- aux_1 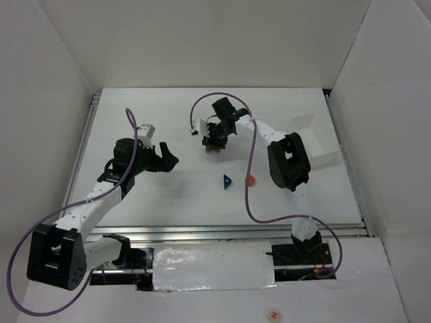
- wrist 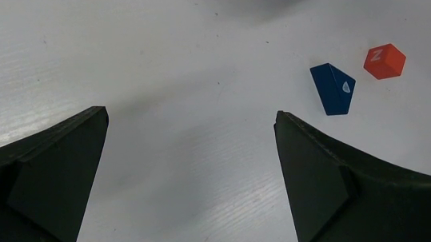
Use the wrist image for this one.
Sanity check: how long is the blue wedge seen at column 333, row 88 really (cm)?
I make the blue wedge seen at column 333, row 88 about 5.6 centimeters.
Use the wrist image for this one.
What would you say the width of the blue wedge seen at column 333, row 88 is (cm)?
Close to 3.9 centimeters.
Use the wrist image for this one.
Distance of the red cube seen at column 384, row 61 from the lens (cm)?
Its depth is about 36.0 centimeters.
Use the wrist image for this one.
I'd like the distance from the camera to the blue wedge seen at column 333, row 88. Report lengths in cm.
About 33.1 centimeters.
